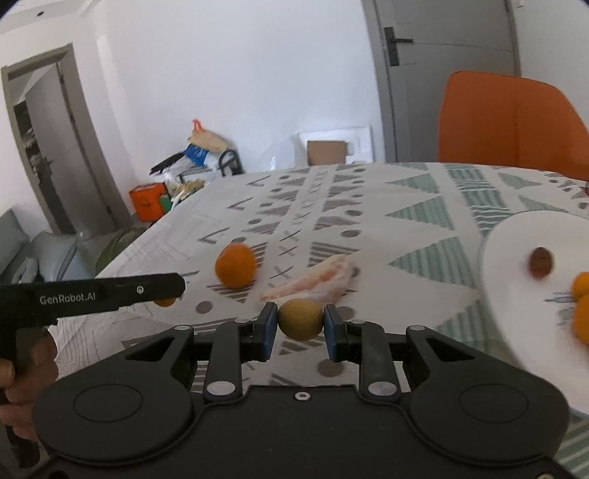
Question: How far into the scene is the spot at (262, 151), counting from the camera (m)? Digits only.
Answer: 1.814

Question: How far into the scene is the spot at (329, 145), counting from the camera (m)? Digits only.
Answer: 1.609

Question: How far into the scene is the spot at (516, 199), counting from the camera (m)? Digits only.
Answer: 0.274

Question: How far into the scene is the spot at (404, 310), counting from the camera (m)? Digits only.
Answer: 0.194

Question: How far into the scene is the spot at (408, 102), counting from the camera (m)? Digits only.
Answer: 1.341

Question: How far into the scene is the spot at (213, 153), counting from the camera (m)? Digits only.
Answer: 1.724

